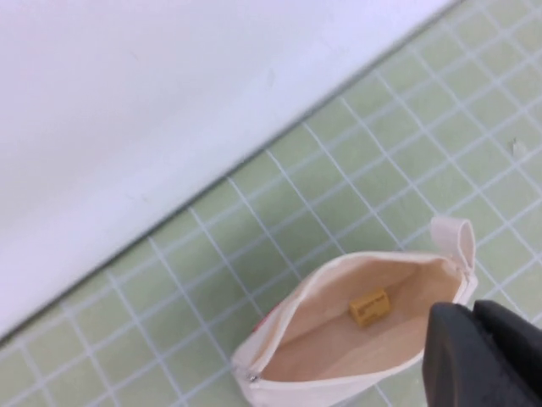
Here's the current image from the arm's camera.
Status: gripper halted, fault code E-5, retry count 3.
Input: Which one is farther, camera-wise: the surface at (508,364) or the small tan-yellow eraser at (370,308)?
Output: small tan-yellow eraser at (370,308)
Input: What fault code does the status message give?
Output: The fault code is E-5.
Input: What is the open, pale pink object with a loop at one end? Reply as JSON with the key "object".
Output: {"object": "pouch"}
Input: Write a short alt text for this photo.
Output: An open fabric container with a small item inside, seen from above on a tiled surface beside a broad white area.
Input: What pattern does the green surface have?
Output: It has a grid of pale lines that divide it into squares.
